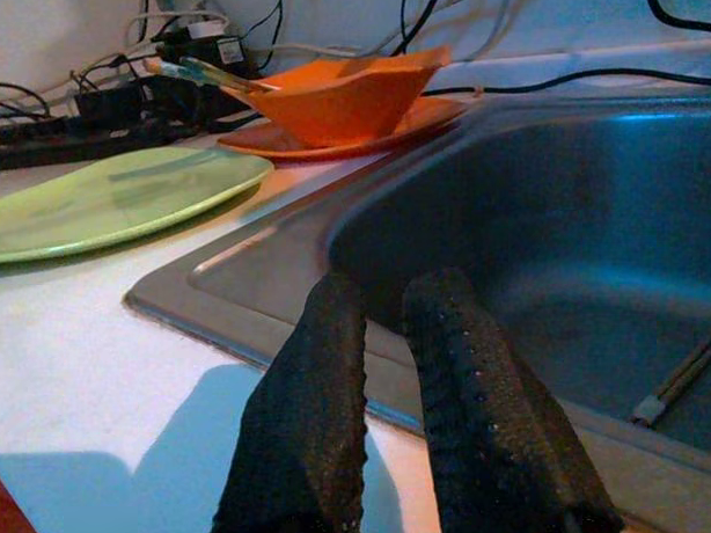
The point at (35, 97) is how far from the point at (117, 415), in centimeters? 77.6 centimeters
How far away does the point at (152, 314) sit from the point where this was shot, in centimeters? 19.3 centimeters
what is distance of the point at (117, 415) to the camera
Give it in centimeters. 14.1 centimeters
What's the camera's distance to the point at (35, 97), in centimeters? 71.7 centimeters
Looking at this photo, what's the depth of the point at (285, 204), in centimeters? 28.9 centimeters
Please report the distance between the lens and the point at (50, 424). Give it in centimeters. 14.4 centimeters
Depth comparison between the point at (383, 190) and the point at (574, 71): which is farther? The point at (574, 71)
